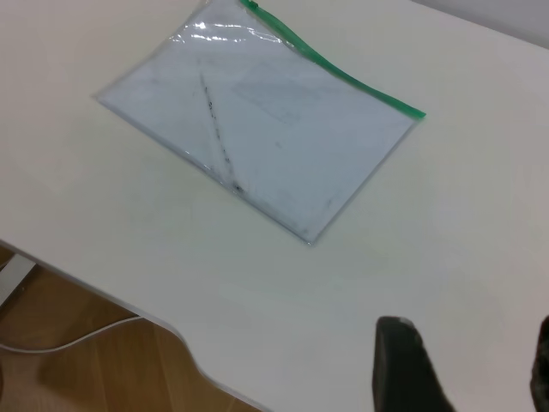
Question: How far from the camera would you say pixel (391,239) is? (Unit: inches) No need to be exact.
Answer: 21 inches.

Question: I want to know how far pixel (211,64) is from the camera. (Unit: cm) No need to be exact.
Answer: 67 centimetres.

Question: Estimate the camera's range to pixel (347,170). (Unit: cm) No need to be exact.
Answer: 59 centimetres.

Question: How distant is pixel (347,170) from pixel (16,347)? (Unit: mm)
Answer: 1118 millimetres.

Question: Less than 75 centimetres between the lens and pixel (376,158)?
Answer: Yes.

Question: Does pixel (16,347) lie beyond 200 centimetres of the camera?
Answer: No.

